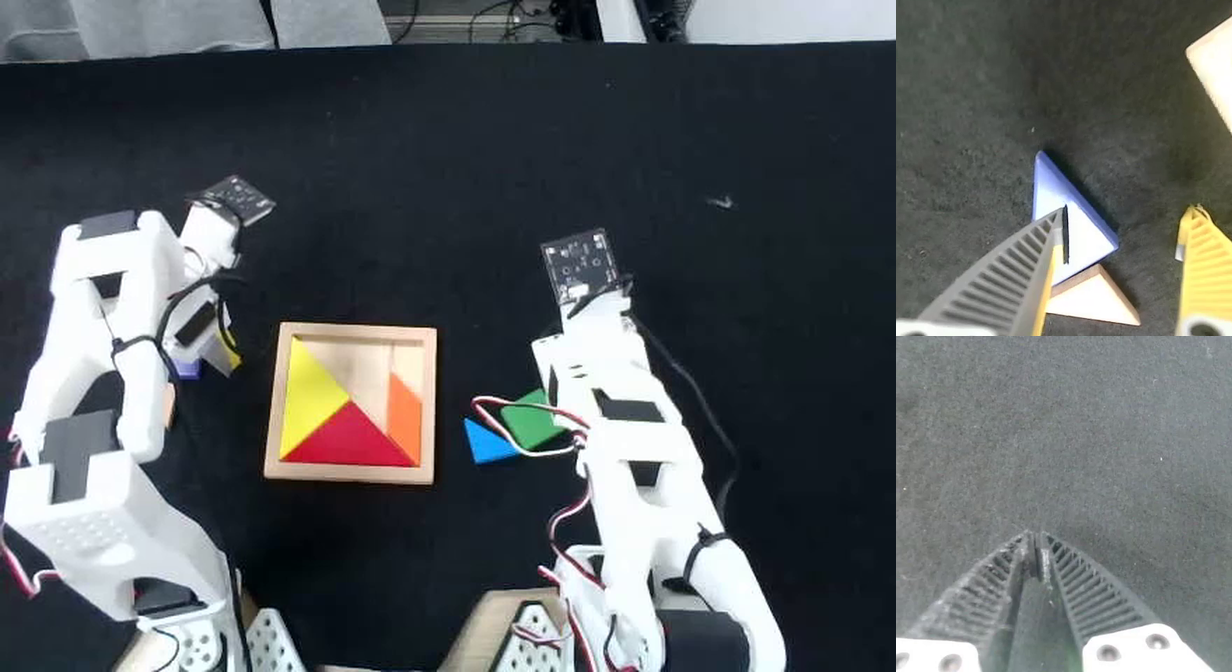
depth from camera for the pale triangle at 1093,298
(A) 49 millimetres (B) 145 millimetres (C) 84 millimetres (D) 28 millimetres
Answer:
(B) 145 millimetres
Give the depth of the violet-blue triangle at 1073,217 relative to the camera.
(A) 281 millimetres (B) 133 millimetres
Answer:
(B) 133 millimetres
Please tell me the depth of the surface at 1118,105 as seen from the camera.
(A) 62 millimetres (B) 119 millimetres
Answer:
(B) 119 millimetres
